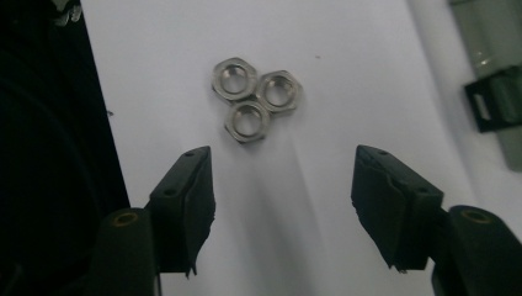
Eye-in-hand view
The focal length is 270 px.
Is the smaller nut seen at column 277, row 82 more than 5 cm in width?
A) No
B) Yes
A) No
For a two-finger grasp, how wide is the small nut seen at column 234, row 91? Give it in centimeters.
2.1 cm
